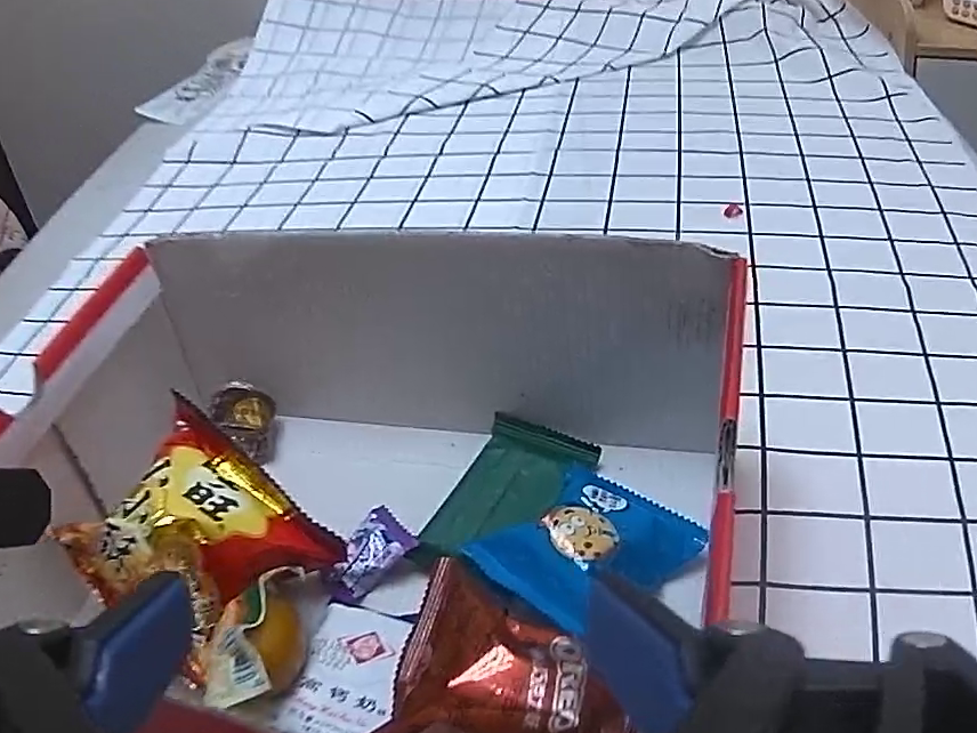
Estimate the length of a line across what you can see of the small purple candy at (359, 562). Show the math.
True span ~ 4.1 cm
Opposite edges: (331, 592), (399, 522)
Apparent span = sqrt((399 - 331)**2 + (592 - 522)**2) = 98 px
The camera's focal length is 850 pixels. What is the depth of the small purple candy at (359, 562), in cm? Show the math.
Distance = focal length * true span / apparent span = 850 * 4.1 / 98 = 35.6 cm
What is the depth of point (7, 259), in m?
1.126
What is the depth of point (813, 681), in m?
0.081
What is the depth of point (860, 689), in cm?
7.8
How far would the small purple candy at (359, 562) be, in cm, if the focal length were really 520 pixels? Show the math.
Distance = focal length * true span / apparent span = 520 * 4.1 / 98 = 21.8 cm
